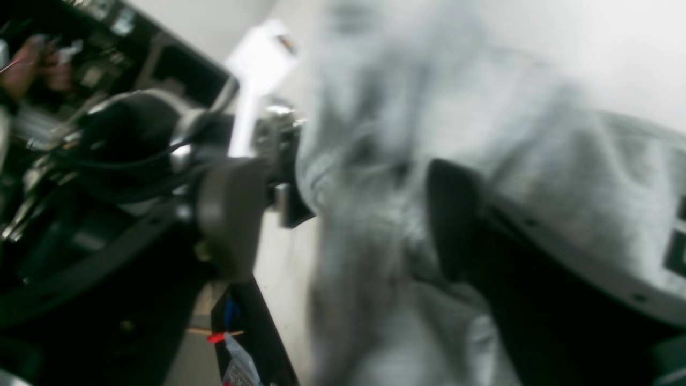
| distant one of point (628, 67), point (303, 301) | point (303, 301) |
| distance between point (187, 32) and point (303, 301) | 0.620m |
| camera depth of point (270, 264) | 0.321m |
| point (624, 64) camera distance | 0.160m |
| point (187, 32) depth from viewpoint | 0.607m |
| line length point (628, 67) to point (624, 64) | 0.003m |
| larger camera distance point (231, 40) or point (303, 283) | point (231, 40) |
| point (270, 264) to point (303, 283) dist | 0.059m |
